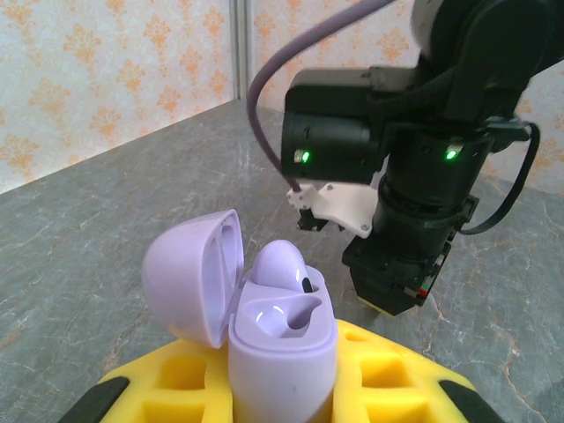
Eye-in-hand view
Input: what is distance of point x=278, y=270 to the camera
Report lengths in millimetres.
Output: That's 80 mm.
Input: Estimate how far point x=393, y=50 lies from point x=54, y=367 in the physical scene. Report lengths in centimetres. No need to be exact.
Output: 66 cm
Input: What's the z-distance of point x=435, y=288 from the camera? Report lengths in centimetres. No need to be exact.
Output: Approximately 37 cm.
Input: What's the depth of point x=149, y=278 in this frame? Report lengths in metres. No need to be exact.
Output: Roughly 0.06 m.
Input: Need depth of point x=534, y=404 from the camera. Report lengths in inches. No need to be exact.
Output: I'd estimate 11 in.
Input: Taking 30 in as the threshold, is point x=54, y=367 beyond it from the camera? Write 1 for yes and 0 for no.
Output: 0
